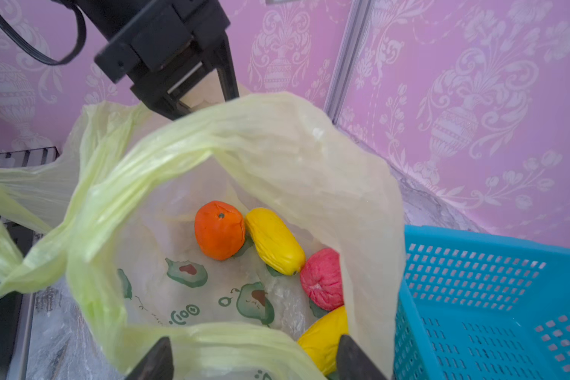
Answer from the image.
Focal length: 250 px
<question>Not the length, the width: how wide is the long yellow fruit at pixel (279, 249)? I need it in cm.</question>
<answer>5.3 cm</answer>
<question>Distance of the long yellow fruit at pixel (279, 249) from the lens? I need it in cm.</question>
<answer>34.3 cm</answer>
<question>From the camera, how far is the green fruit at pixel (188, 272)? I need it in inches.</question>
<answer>13.8 in</answer>
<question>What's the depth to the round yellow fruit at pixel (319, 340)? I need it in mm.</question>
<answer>262 mm</answer>
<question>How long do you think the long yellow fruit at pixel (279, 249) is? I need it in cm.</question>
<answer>10.8 cm</answer>
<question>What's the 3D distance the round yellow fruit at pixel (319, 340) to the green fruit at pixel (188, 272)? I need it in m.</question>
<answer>0.185 m</answer>
